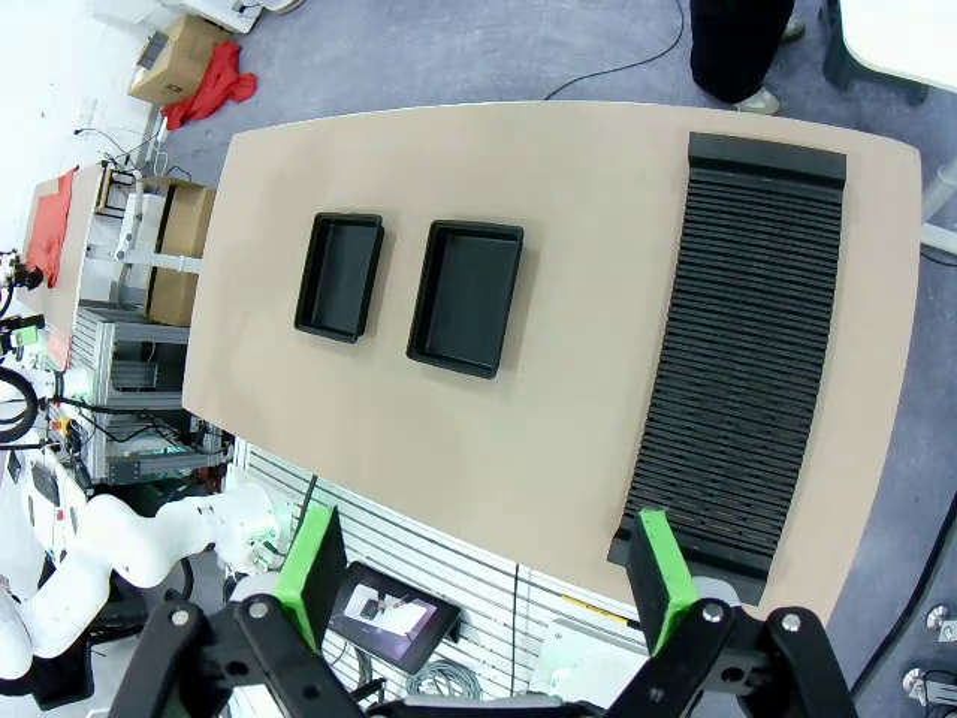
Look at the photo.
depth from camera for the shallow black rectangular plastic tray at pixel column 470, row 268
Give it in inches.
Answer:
Roughly 27 in
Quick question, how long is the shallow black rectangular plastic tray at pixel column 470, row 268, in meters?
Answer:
Roughly 0.19 m
